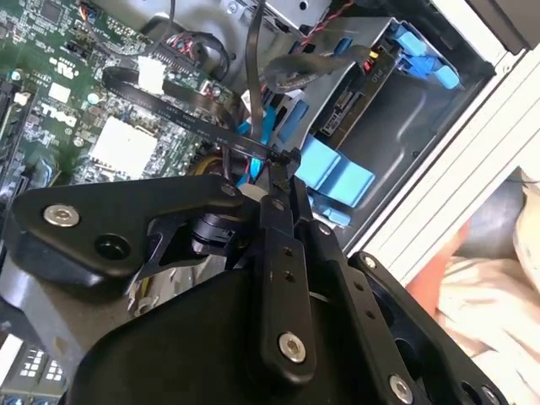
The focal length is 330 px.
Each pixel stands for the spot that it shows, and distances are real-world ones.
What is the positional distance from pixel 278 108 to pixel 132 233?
19.5 cm

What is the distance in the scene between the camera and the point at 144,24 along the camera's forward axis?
0.267 m

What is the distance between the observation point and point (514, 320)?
636mm

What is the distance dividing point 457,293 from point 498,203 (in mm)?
216

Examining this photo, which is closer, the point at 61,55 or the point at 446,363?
the point at 446,363

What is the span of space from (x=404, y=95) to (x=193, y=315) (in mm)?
233

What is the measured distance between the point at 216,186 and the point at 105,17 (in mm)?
221

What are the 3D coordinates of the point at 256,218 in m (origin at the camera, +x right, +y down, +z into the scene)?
(-0.004, 0.006, 0.112)

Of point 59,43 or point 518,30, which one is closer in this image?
point 518,30

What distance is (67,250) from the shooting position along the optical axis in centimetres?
6.3

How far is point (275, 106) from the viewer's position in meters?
0.253

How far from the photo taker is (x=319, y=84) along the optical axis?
0.683ft

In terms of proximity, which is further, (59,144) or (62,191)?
(59,144)

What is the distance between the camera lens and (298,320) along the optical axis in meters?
0.071

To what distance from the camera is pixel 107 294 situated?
67 mm

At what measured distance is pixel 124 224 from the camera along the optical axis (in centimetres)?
7.5

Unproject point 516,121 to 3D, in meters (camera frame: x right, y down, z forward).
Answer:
(0.310, -0.100, 0.414)
